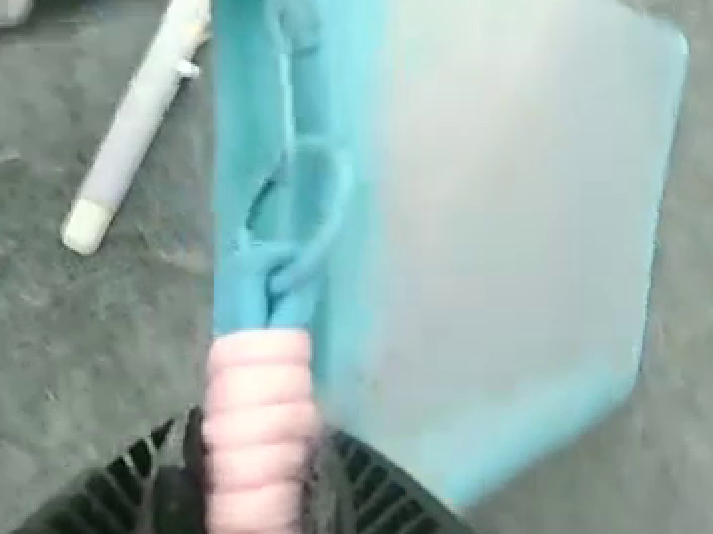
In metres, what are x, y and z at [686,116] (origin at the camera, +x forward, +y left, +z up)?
(0.331, -0.118, 0.054)

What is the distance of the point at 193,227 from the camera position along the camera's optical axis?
0.924ft

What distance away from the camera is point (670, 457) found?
1.051 feet

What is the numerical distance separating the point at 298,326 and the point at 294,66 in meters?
0.051

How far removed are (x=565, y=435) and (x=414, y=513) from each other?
0.207m

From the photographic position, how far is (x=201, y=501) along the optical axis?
0.405 feet

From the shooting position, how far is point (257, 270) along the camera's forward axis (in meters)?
0.136

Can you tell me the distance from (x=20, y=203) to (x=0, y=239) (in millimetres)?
12

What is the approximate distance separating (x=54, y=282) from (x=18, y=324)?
16 millimetres

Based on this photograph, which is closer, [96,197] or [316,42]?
[316,42]

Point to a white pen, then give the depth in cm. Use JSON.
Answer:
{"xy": [138, 110], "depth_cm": 27.6}

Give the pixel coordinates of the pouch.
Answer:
[493,169]

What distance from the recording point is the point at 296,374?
0.132 m

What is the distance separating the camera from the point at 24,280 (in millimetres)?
268

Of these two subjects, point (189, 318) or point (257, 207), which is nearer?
point (257, 207)

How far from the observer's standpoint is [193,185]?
0.282 m

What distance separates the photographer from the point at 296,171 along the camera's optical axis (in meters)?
0.157

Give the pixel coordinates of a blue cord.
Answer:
[279,257]

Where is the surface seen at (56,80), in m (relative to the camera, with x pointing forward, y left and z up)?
(0.274, 0.092, 0.057)
